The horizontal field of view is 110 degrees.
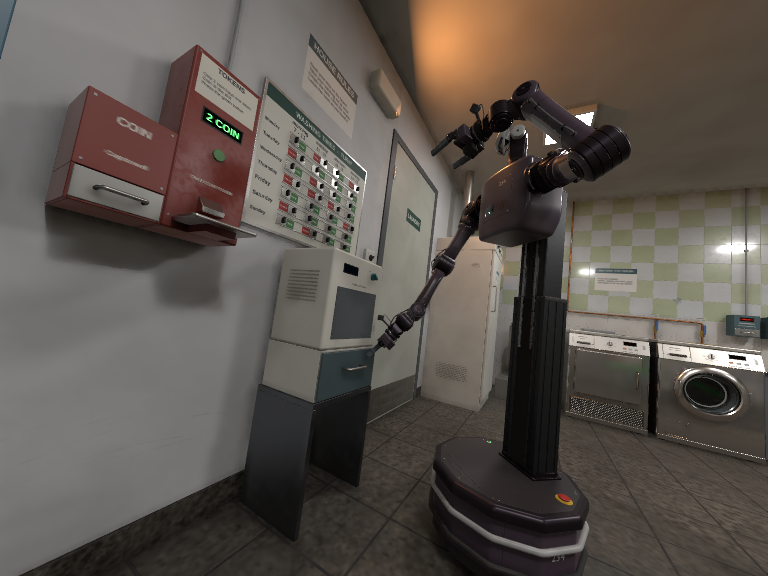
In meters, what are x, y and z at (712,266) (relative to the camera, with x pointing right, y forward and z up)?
(3.413, 2.796, 0.223)

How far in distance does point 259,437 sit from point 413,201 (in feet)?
6.411

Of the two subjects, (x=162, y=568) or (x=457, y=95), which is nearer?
(x=162, y=568)

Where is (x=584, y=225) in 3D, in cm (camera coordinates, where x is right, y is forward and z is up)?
(252.4, 338.8, 78.7)

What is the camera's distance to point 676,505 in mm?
1363

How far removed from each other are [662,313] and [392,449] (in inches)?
131.61

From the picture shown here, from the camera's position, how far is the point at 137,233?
29.47 inches

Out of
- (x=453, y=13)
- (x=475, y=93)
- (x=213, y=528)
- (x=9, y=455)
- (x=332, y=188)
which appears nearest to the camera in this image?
(x=9, y=455)

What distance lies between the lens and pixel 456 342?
260.7 cm

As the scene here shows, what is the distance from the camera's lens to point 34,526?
62.2 cm

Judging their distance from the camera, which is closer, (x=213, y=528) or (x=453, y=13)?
(x=213, y=528)

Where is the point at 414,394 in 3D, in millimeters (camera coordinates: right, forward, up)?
(291, 2571, -1017)

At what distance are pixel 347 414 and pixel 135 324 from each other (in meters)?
0.885

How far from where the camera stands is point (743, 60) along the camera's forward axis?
1575mm

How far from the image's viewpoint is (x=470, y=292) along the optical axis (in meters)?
2.609

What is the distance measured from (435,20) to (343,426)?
2284mm

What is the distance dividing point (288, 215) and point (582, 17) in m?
1.910

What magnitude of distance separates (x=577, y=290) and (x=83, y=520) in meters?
4.158

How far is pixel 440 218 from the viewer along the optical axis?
2.944 m

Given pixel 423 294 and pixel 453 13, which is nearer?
pixel 423 294

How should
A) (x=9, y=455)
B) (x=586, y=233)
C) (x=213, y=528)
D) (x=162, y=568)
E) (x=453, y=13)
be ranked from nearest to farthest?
(x=9, y=455) → (x=162, y=568) → (x=213, y=528) → (x=453, y=13) → (x=586, y=233)

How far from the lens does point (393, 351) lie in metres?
2.135

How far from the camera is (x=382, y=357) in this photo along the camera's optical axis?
6.515 feet
